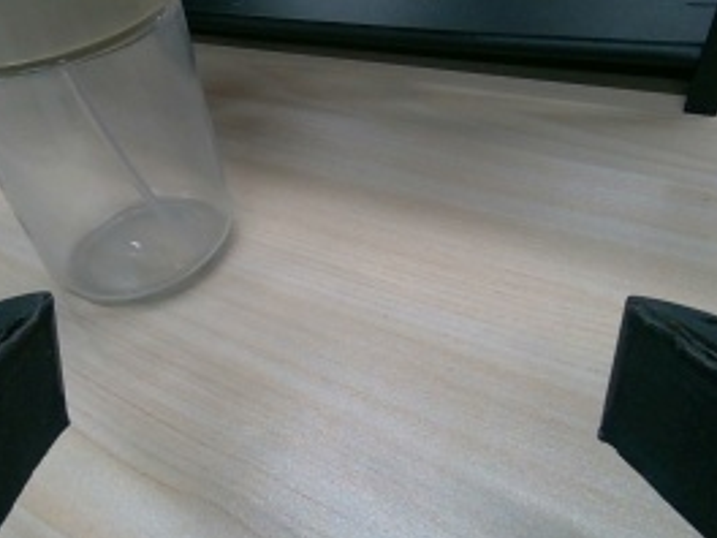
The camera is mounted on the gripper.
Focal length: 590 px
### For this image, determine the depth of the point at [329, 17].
approx. 0.28 m

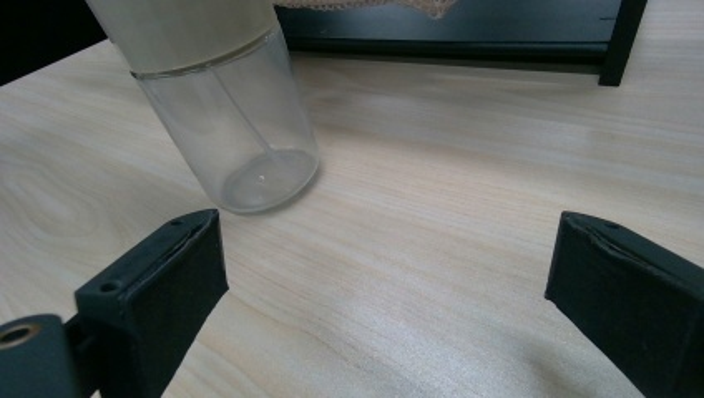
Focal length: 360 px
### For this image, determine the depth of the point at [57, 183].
approx. 0.25 m

